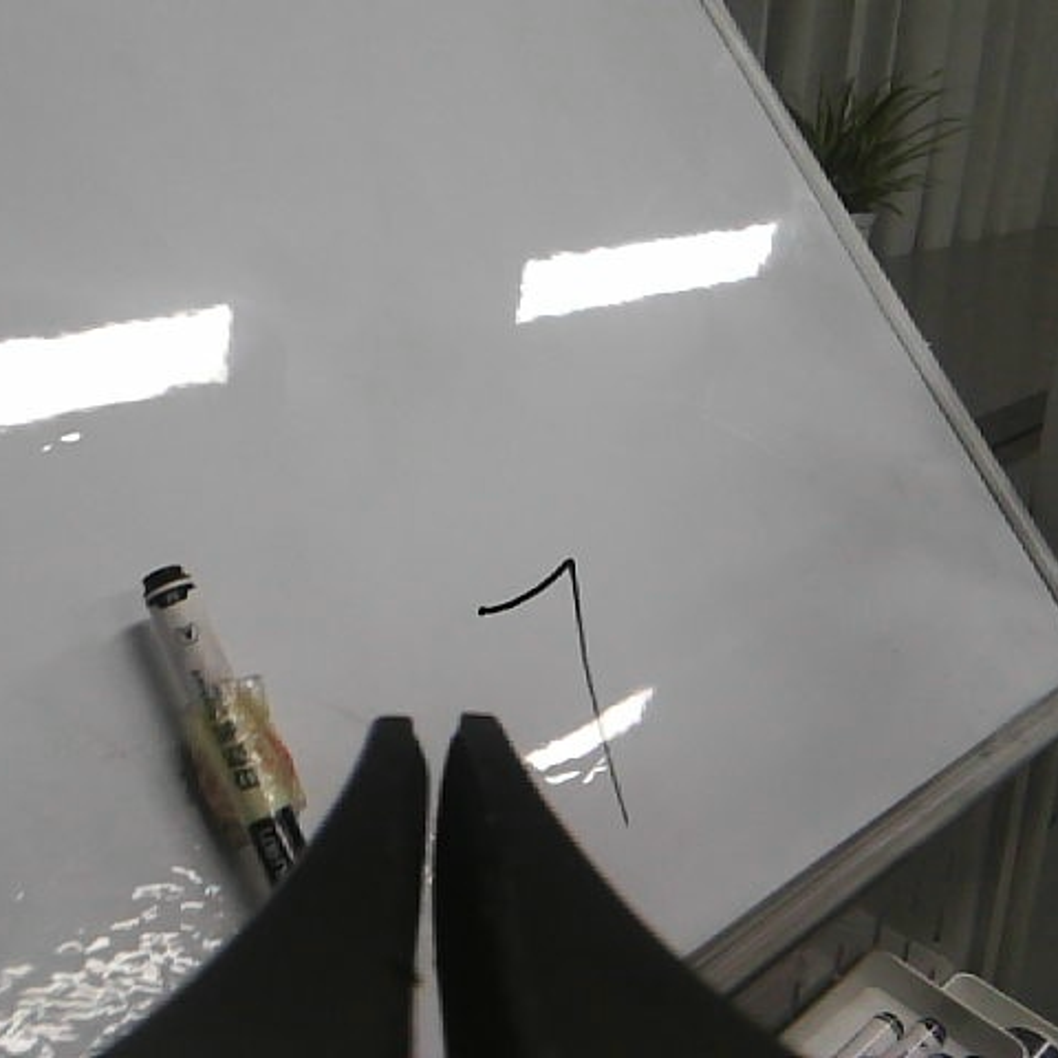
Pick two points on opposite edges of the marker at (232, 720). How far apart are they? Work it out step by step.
Physical size ≈ 2.4 cm
Endpoints: (188, 735), (267, 709)
Size in the image = √((267 − 188)² + (735 − 709)²) = 83 px
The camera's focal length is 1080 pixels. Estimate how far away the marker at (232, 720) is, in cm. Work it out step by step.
Depth = focal length × physical size ÷ size in the image = 1080 × 2.4 ÷ 83 = 31.2 cm
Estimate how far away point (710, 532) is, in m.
0.497
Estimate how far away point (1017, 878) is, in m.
0.698
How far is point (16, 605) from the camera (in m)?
0.330
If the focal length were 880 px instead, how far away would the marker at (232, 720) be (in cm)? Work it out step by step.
Depth = focal length × physical size ÷ size in the image = 880 × 2.4 ÷ 83 = 25.4 cm
